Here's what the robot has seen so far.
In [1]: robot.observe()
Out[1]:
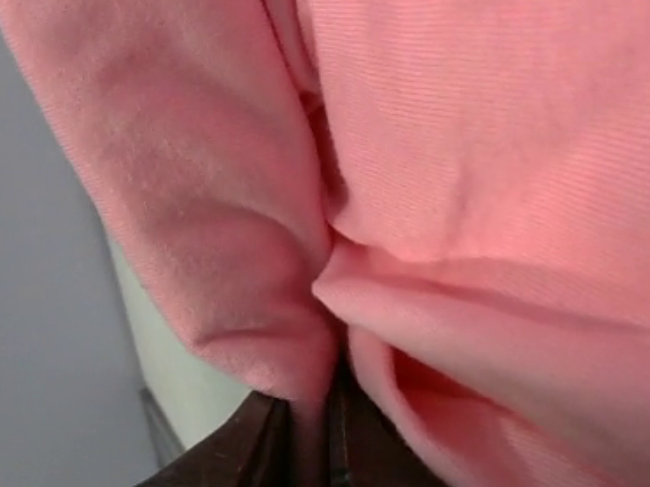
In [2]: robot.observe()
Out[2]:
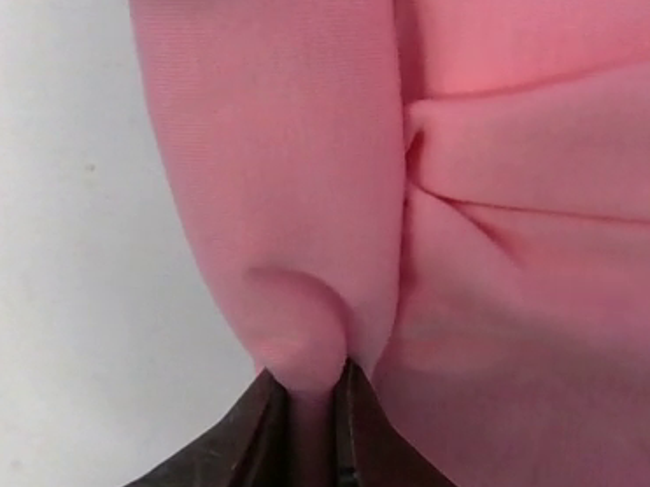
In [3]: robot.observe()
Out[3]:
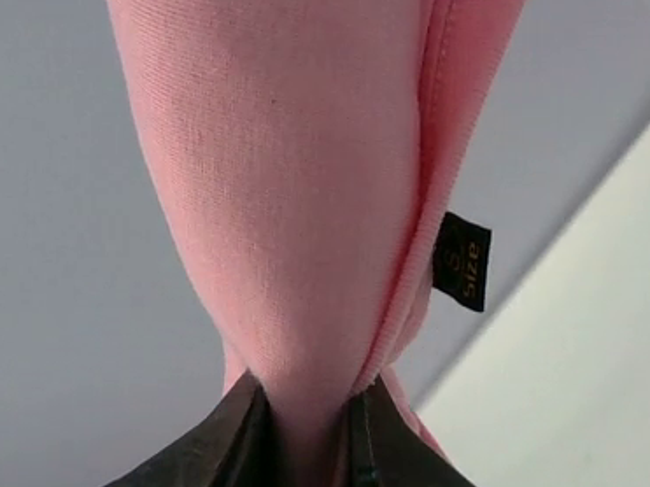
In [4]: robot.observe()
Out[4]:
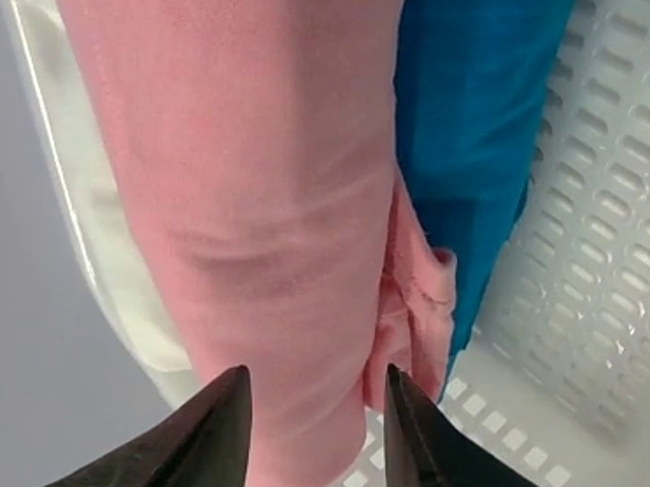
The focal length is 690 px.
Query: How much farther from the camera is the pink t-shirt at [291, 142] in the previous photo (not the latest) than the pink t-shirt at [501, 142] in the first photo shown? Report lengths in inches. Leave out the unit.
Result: 1.3
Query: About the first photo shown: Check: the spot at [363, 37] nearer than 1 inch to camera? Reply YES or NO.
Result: NO
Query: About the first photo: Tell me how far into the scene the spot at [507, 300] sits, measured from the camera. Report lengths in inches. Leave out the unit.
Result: 3.3
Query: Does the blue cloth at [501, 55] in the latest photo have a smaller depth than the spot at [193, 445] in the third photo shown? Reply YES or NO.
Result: NO
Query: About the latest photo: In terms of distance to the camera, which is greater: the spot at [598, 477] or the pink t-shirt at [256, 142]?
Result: spot at [598, 477]
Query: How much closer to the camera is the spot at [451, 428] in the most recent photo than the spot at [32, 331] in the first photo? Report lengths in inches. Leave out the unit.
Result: 15.8
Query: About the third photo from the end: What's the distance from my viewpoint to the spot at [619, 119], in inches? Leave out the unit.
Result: 4.1
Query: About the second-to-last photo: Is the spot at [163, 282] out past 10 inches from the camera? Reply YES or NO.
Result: YES
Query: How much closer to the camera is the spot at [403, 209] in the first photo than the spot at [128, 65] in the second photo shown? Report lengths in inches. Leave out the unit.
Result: 2.6
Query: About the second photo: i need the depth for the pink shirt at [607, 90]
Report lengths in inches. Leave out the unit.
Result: 4.1
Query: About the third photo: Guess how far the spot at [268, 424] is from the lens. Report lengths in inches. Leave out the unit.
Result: 4.5
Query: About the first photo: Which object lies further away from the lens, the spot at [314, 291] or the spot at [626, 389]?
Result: spot at [314, 291]
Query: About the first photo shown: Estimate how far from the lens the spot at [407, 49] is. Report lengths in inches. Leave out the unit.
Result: 3.4
